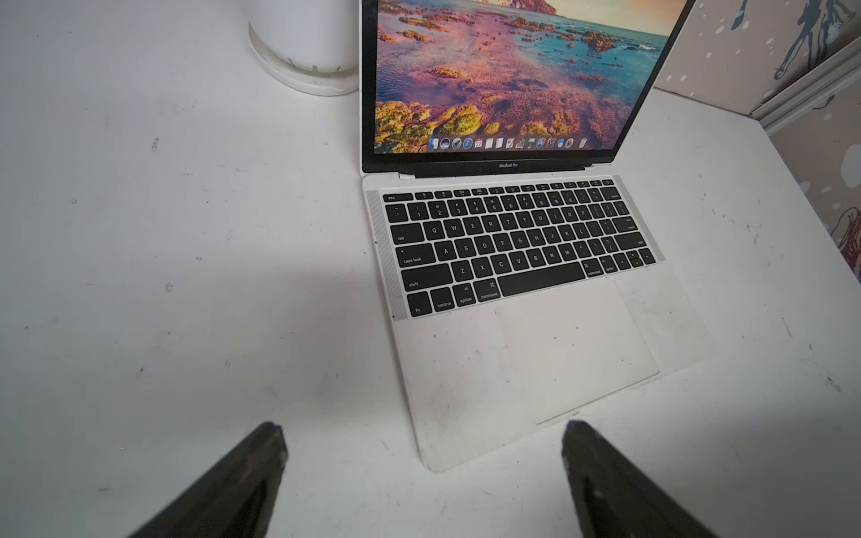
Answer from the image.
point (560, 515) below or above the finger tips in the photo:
below
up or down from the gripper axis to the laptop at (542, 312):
down
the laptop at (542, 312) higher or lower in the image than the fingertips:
higher
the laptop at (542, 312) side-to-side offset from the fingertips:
right: 10.1 cm
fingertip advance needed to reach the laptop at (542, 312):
15.1 cm
